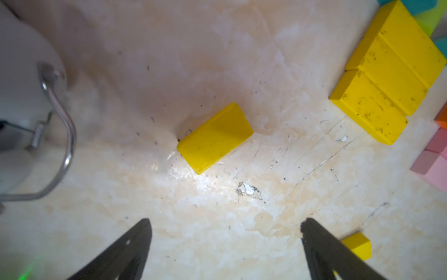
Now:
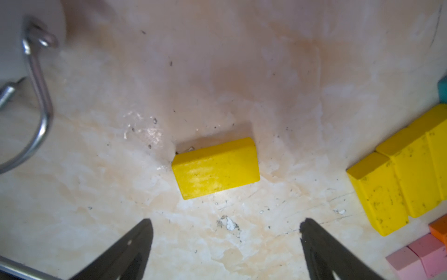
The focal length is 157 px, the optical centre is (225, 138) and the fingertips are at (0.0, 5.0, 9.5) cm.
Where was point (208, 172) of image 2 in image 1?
[208, 142]
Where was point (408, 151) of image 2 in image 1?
[371, 55]
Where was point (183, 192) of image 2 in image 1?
[194, 168]
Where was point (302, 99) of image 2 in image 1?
[262, 52]
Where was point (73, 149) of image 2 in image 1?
[98, 169]
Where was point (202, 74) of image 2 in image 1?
[175, 66]
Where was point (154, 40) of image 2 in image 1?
[130, 55]
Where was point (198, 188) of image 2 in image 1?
[206, 159]
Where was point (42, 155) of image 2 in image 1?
[76, 183]
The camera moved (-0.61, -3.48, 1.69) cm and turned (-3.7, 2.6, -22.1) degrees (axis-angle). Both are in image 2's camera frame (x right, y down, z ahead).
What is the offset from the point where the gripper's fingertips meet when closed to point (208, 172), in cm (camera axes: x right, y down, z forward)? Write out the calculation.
Match in image 1: (208, 142)
Lens distortion: small
With the camera's turn undone = (208, 142) rotated by (3.7, -2.6, 22.1) degrees = (203, 124)
Disparity in y = 124 - 172 = -48 px
Pixels from centre = 124 - 138 = -14 px
Depth = (focal length * move down - pixels from centre * move ahead) / disparity = (157 * (-3.48) - (-14) * 1.69) / (-48) = (-546.36 - (-23.66)) / (-48) = -522.7 / (-48) = 10.9 cm
Right of the camera ≈ -1.2 cm
Down from the camera ≈ 2.2 cm
From the fingertips = (right, down, depth) - fingertips = (-1.2, 2.2, 10.9) - (0.0, 5.0, 9.5) = (-1.2, -2.8, 1.4) cm
Is that point where the fingertips would close? no
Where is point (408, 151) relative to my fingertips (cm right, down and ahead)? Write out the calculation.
Match in image 1: (371, 55)
Lens distortion: small, but non-square pixels can throw off triangulation
Estimated depth ≈ 12.8 cm
Right of the camera = (x - centre x) * depth / focal length = (408 - 225) * 12.8 / 157 = 14.9 cm
Down from the camera = (y - centre y) * depth / focal length = (151 - 138) * 12.8 / 157 = 1.1 cm
From the fingertips = (right, down, depth) - fingertips = (14.9, 1.1, 12.8) - (0.0, 5.0, 9.5) = (14.9, -3.9, 3.3) cm
Is that point where the fingertips would close? no
